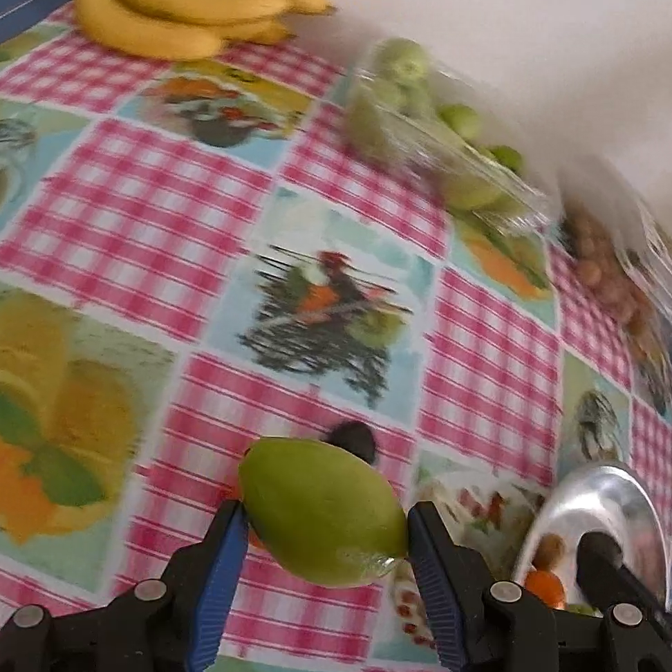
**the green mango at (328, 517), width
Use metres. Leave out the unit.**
0.04

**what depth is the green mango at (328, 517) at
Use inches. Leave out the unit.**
4

